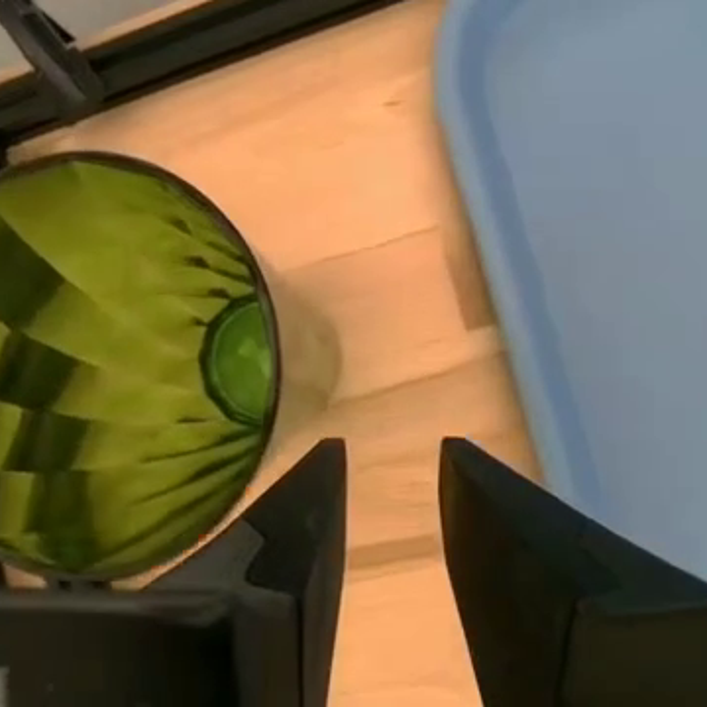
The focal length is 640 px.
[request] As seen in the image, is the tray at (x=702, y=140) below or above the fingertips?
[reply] Above.
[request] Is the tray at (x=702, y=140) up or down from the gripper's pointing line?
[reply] Up.
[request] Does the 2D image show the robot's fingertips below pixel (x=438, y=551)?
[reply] No.
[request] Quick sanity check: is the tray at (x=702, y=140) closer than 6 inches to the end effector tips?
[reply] No.
